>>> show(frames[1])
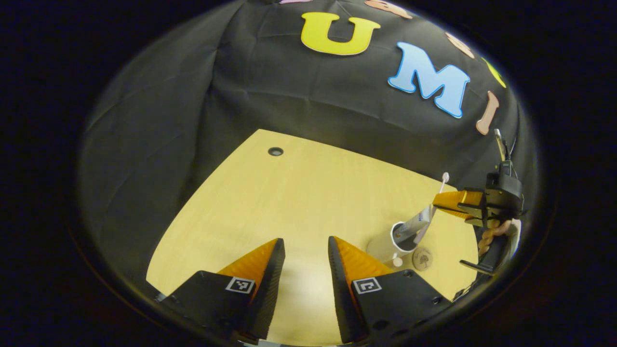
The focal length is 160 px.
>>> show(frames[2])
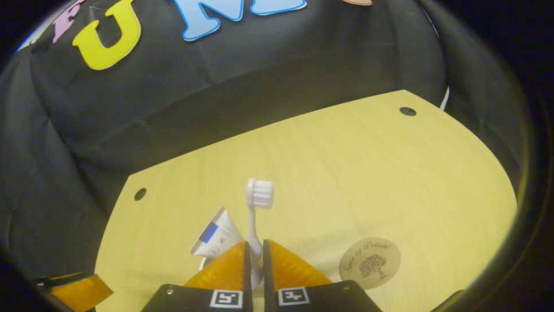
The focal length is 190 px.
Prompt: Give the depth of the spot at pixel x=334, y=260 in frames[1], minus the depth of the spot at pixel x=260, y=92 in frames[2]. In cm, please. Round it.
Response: -44 cm

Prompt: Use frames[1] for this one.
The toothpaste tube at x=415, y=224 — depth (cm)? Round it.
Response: 24 cm

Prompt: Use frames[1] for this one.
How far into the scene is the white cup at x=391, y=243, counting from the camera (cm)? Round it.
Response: 25 cm

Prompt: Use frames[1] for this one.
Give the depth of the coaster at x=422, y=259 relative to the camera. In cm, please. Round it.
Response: 30 cm

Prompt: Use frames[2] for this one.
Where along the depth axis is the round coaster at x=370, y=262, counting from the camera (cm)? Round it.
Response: 20 cm

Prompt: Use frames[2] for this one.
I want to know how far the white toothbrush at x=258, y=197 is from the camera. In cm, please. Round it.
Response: 12 cm

